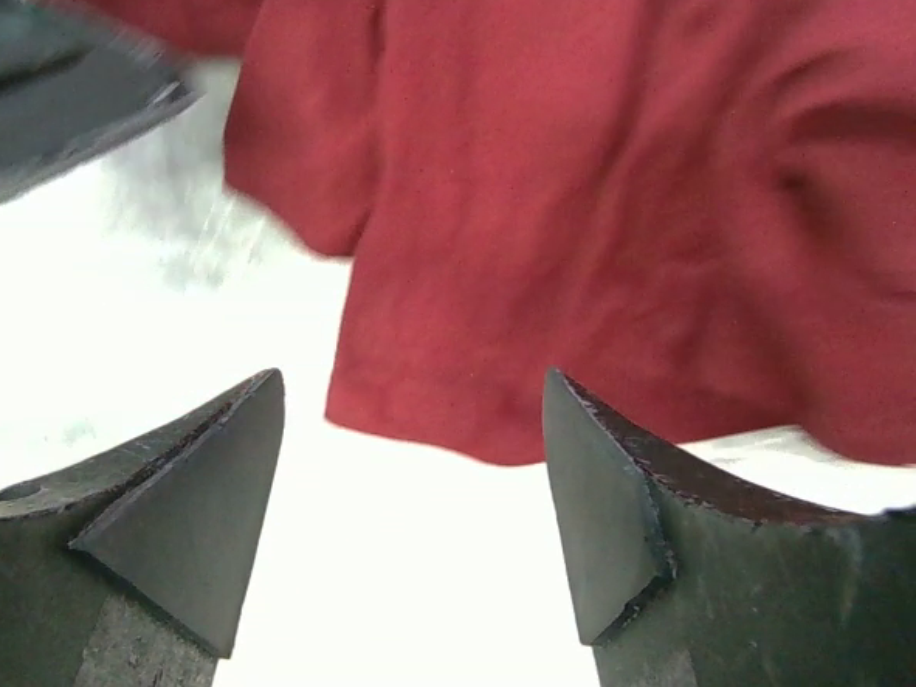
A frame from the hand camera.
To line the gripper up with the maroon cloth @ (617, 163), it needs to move 7.0 centimeters right.
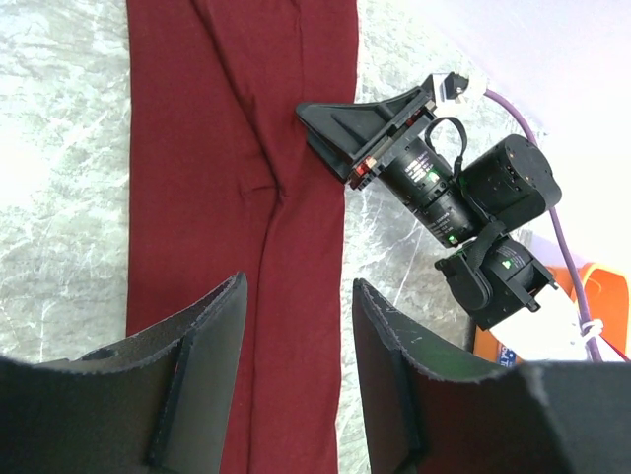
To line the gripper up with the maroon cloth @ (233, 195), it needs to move 7.5 centimeters left.
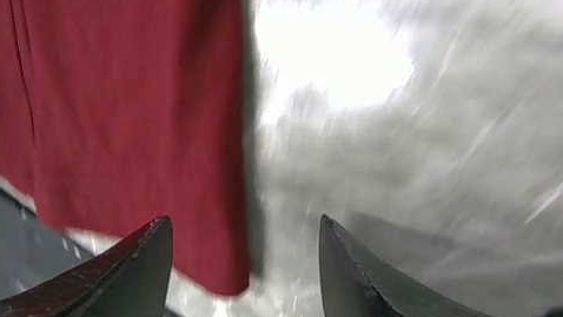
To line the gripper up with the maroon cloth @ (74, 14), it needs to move 7.2 centimeters left.
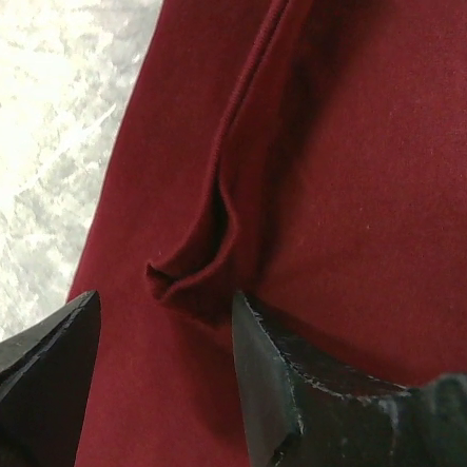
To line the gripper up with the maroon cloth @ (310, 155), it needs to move 4.8 centimeters right.
